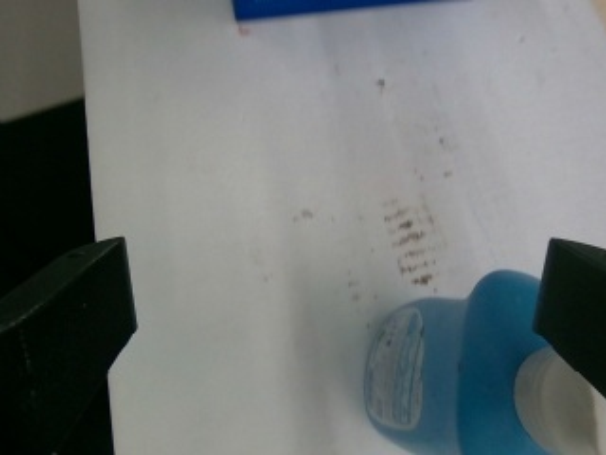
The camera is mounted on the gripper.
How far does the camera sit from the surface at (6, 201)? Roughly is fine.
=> It's roughly 15 inches from the lens.
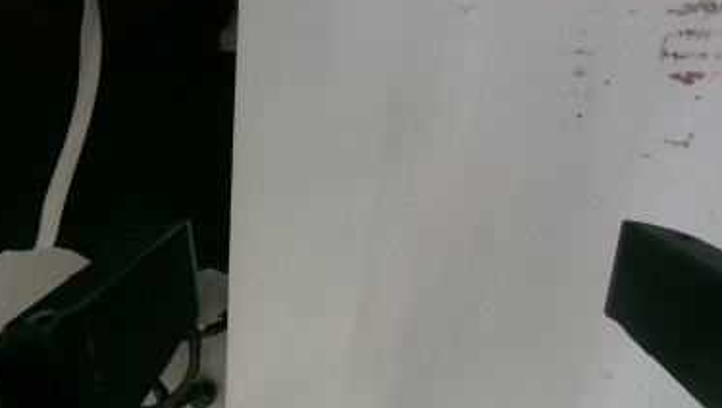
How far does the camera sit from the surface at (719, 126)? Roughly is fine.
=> It's roughly 8 inches from the lens.
